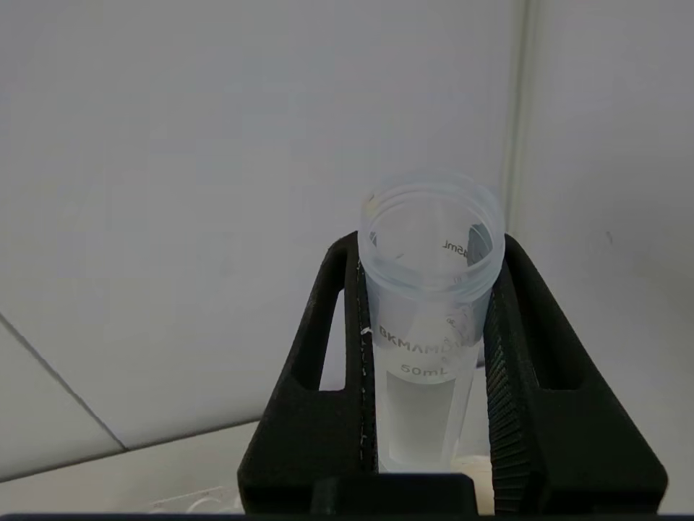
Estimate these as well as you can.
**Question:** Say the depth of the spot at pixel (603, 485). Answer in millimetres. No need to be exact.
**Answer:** 78

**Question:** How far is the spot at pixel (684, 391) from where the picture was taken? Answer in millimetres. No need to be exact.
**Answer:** 232

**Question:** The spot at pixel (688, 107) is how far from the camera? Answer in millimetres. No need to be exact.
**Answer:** 193

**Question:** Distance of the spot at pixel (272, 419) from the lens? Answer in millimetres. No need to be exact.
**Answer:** 98

